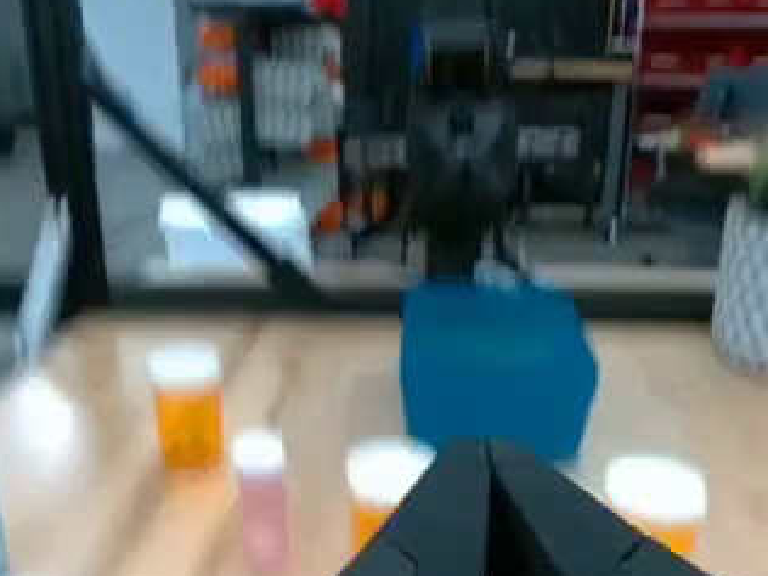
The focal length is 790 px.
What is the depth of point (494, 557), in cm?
8.7
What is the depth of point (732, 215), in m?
0.644
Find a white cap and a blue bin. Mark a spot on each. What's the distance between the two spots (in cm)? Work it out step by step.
White cap: at (654, 487), depth ≈ 35.0 cm
Blue bin: at (492, 385), depth ≈ 47.4 cm
Gap across the image ≈ 7.0 cm
Depth gap = 47.4 - 35.0 = 12.4 cm
Distance = √(gap across the image² + depth gap²) = √(7.0² + 12.4²) = 14.2 cm
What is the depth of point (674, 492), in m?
0.346
